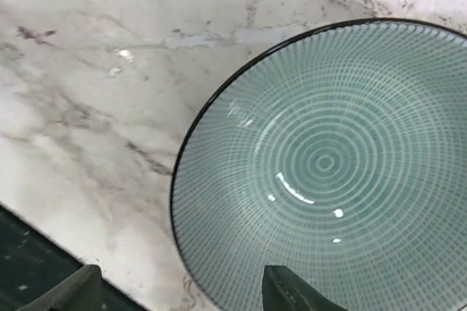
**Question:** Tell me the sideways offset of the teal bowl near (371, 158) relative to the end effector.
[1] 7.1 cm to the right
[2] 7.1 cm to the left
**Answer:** [1] 7.1 cm to the right

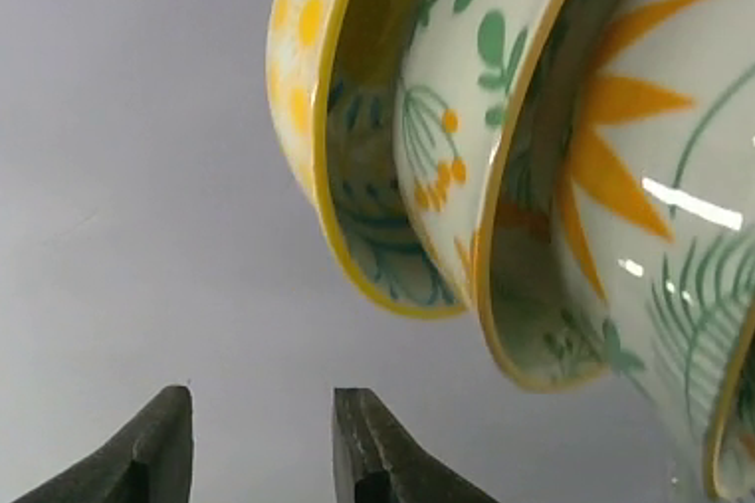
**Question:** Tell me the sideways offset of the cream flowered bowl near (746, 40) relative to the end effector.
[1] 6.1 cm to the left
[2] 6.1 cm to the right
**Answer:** [2] 6.1 cm to the right

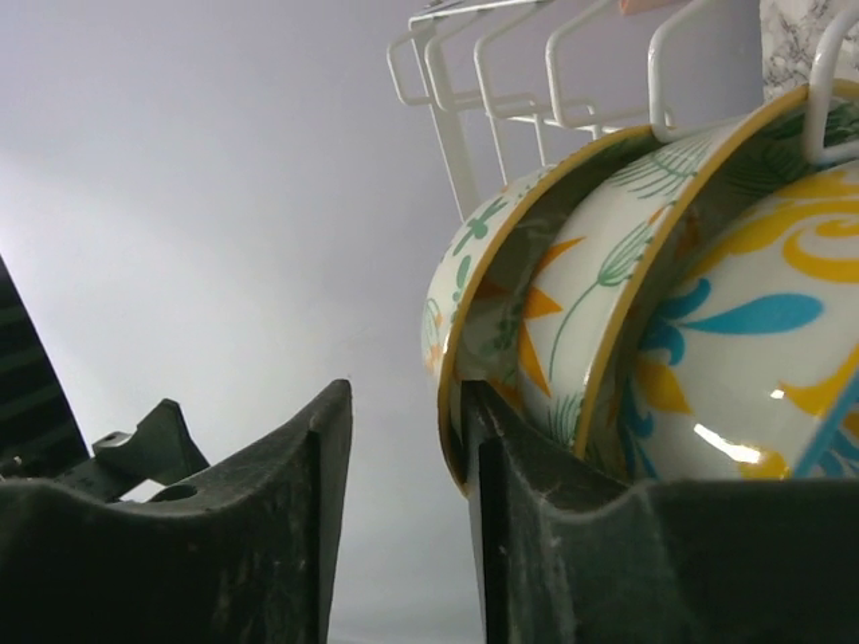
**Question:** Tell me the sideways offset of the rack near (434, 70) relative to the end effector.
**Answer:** 1.1 cm to the right

